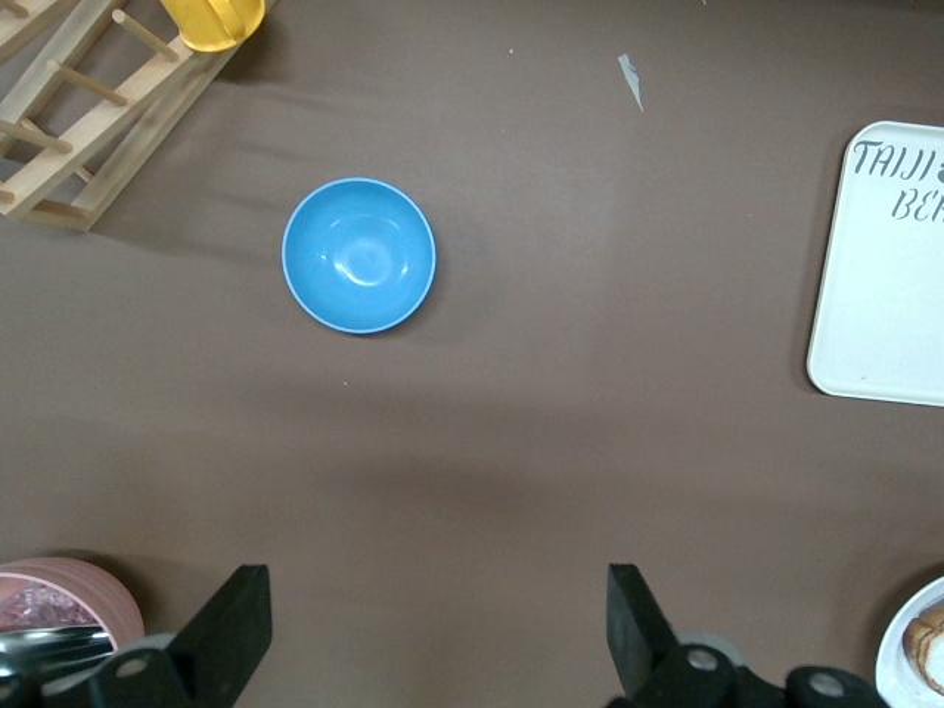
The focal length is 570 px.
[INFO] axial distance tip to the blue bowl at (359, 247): 386 millimetres
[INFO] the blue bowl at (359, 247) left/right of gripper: left
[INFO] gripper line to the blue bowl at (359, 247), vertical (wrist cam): up by 136 millimetres
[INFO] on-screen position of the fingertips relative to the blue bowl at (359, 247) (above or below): below
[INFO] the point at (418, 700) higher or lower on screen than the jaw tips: lower
